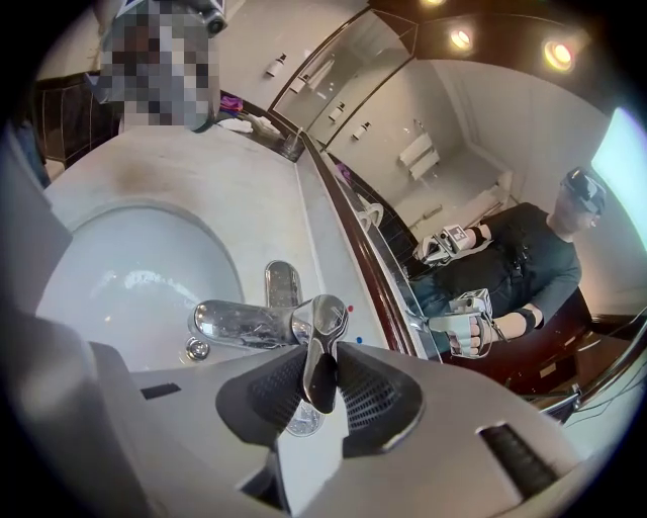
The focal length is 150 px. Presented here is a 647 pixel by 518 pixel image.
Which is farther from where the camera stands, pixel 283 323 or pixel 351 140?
pixel 351 140

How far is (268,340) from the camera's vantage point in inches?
4.81

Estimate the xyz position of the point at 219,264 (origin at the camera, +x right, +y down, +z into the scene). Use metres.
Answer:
(-0.160, 0.006, 0.207)

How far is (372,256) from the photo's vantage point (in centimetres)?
24.1

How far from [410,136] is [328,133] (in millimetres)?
783

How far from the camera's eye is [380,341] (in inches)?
7.55

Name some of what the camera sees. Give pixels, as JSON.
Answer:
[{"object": "chrome lever", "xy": [321, 353]}]

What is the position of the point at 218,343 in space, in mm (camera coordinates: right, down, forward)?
(-75, 59, 88)

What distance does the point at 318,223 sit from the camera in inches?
15.06

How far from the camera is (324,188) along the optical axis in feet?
1.33

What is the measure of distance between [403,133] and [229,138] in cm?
142.1

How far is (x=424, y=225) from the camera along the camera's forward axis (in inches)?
59.07

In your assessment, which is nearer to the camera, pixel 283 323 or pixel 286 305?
pixel 283 323

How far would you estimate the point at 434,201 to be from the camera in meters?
1.42

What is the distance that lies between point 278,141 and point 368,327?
987 mm

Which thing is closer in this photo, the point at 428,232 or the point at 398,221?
the point at 428,232

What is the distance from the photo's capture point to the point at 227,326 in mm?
94

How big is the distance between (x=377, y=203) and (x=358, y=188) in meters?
0.26
